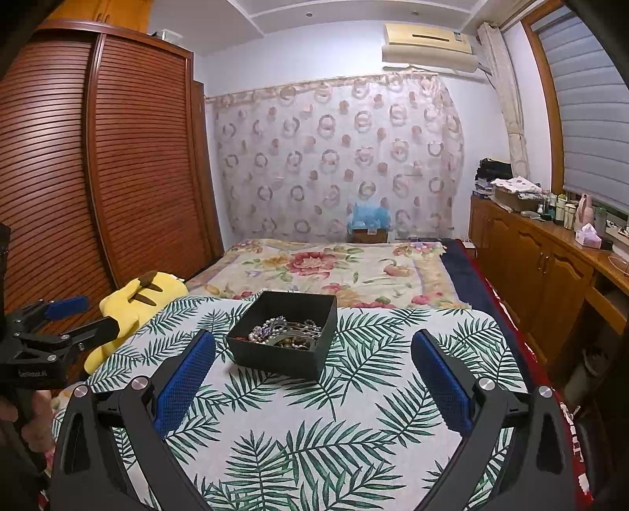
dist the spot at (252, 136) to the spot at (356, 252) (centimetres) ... 154.4
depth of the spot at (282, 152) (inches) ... 80.4
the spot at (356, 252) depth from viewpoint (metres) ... 1.402
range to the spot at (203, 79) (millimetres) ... 1822
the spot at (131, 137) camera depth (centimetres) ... 75.1
